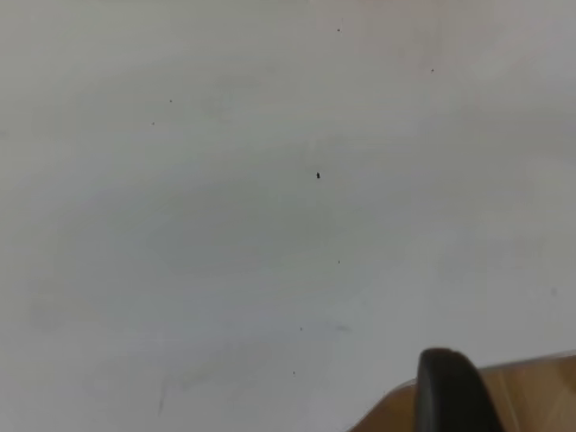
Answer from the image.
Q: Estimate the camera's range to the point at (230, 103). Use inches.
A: 18.1 inches
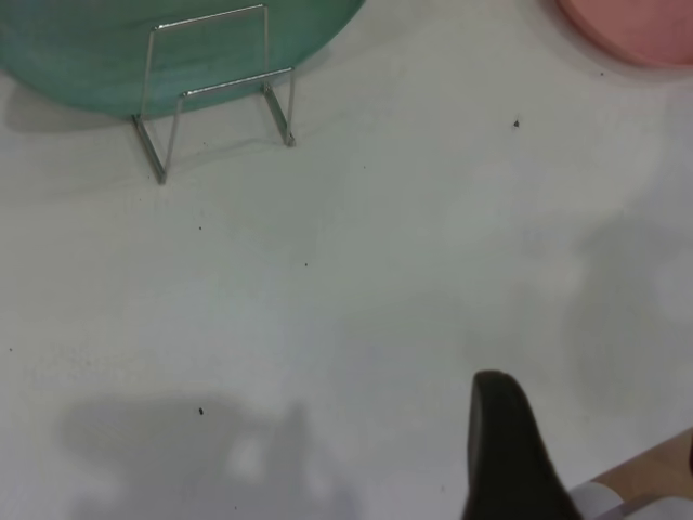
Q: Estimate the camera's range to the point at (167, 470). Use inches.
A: 13.0 inches
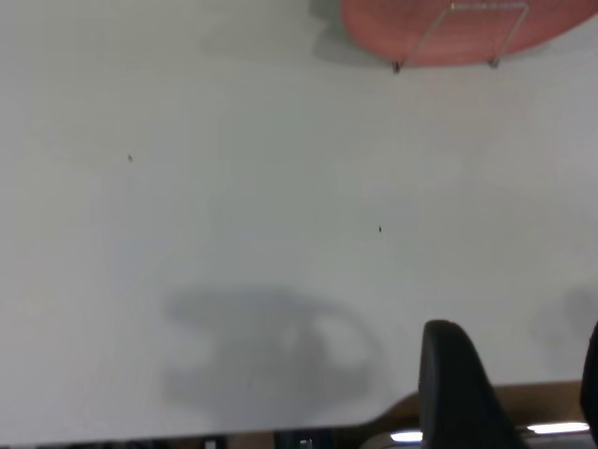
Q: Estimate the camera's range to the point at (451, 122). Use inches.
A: 17.5 inches
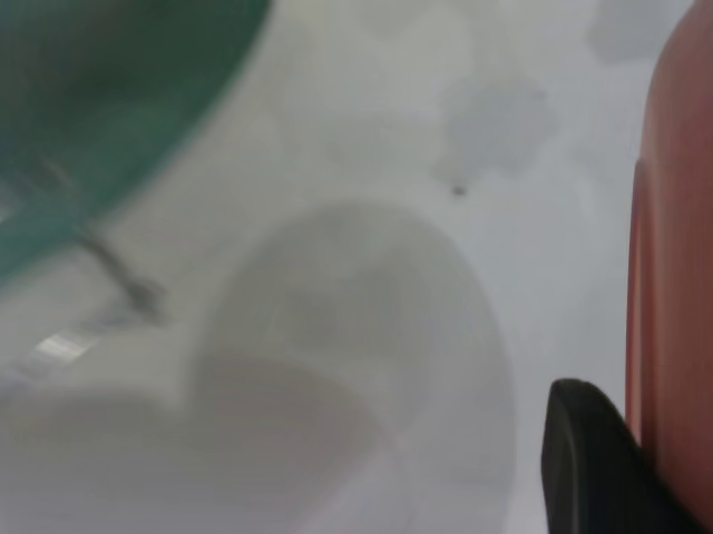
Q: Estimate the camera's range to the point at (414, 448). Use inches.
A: 8.7 inches
